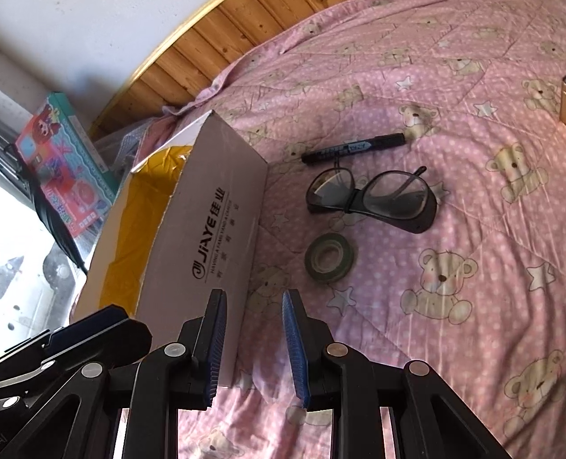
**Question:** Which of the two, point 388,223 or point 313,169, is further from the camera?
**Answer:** Point 313,169

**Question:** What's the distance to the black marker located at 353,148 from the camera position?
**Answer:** 29.9 centimeters

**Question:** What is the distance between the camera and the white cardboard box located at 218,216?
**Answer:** 28.4 centimeters

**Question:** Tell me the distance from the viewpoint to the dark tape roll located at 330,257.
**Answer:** 25.6 centimeters

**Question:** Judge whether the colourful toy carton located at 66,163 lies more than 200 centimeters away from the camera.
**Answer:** No

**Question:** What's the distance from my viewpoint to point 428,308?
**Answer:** 18.5 centimeters

